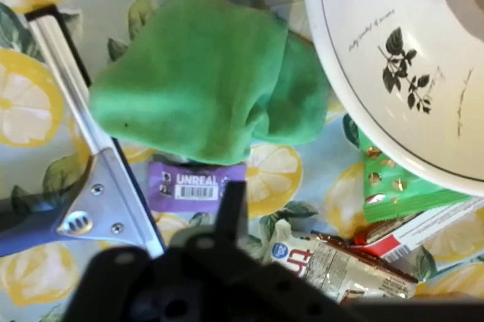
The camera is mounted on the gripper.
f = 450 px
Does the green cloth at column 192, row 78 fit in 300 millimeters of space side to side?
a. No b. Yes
b. Yes
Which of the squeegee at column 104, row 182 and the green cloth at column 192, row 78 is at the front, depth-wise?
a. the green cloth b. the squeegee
a. the green cloth
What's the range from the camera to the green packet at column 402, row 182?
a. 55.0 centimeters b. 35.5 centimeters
b. 35.5 centimeters
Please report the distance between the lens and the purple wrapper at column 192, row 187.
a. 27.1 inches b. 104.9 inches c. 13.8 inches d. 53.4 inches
c. 13.8 inches
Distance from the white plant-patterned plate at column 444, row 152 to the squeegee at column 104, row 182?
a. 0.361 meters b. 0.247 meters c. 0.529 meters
b. 0.247 meters
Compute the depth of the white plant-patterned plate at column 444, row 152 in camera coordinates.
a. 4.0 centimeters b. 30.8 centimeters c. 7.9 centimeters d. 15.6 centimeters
b. 30.8 centimeters
